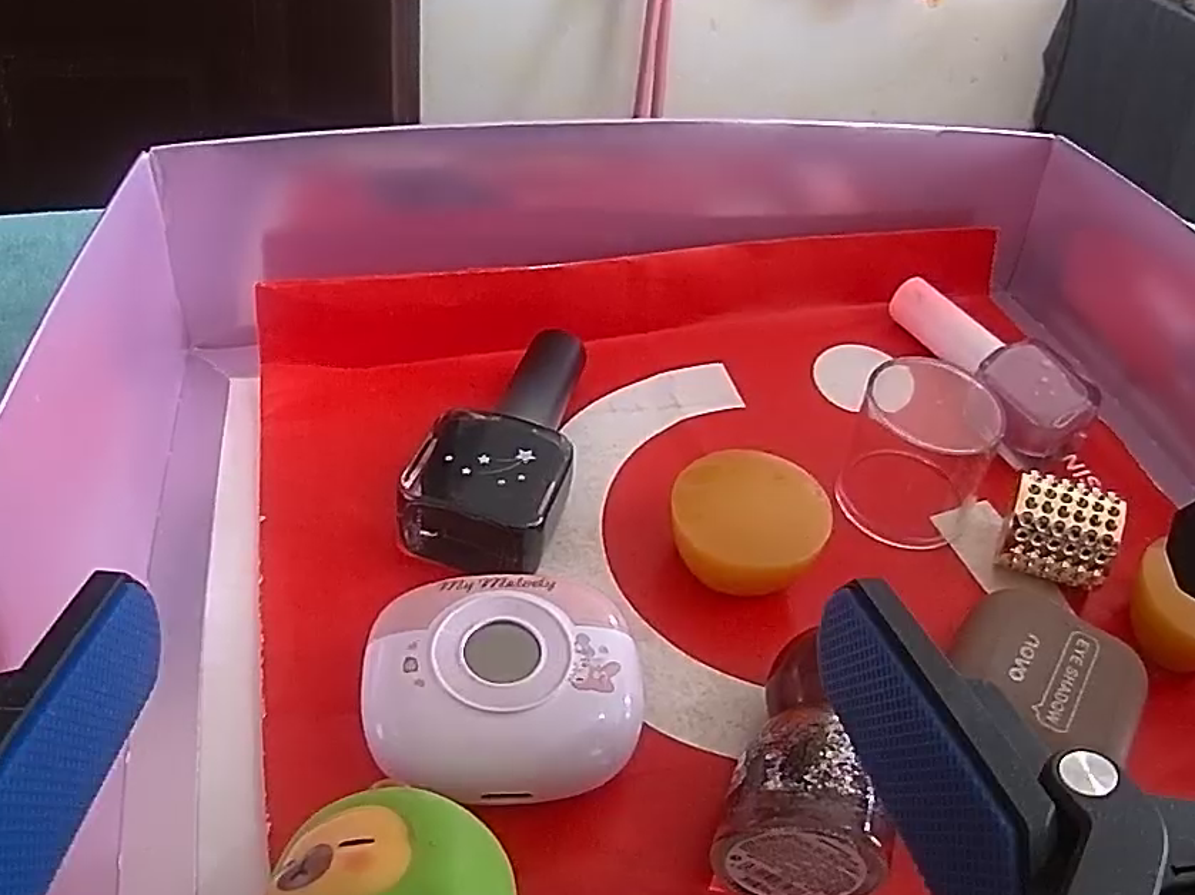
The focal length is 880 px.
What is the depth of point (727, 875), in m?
0.123
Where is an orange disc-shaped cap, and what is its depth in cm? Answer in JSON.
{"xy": [747, 523], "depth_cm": 18.2}
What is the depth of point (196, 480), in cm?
21.3
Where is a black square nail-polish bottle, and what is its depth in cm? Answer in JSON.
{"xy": [491, 480], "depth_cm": 19.0}
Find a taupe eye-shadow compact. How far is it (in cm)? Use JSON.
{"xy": [1054, 666], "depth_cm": 14.2}
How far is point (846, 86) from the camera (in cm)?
123.4
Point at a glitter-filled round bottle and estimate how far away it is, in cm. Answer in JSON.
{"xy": [790, 787], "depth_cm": 11.9}
